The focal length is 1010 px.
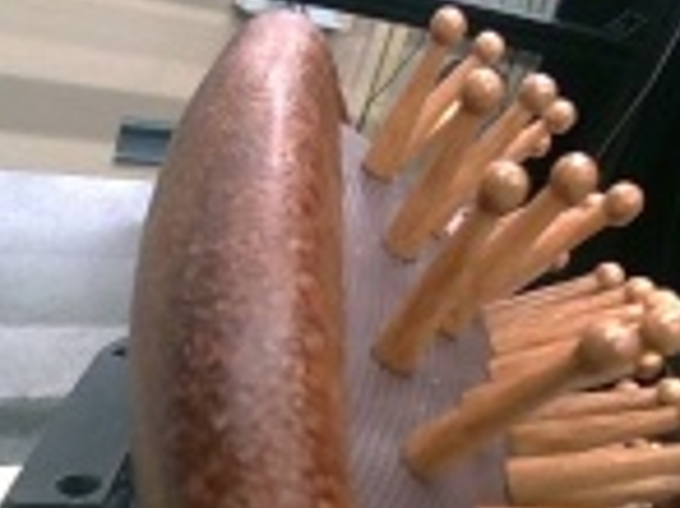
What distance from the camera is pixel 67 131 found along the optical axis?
1.363 meters

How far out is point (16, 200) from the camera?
78.86 inches

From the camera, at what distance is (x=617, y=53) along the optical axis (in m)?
1.305

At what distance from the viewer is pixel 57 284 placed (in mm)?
1753

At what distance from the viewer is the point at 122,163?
1430mm

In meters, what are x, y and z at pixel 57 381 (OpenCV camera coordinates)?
(-0.424, 0.192, 1.492)

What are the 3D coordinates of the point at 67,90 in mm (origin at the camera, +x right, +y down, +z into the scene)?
(-358, -212, 1333)

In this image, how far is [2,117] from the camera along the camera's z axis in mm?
1313

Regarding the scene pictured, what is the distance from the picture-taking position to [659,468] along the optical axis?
3.48 inches

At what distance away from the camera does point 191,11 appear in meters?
1.348

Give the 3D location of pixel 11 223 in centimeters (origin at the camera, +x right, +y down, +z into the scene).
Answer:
(-62.0, -5.4, 190.0)

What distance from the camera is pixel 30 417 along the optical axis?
140.3 cm
